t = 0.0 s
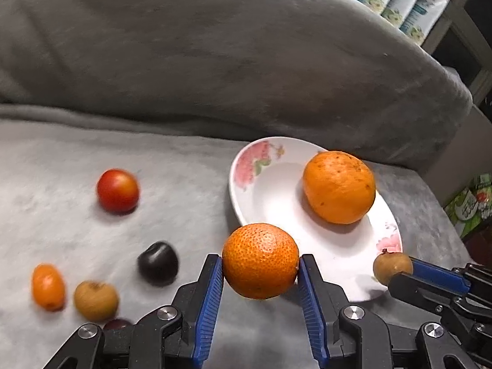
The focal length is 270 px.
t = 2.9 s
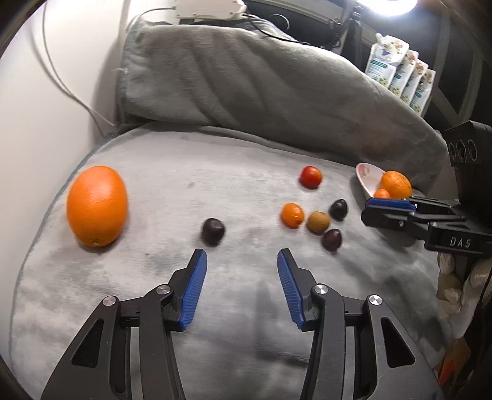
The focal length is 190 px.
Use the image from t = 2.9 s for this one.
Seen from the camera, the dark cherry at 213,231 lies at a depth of 162 millimetres.
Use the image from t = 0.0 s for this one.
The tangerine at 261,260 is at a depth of 109 millimetres.
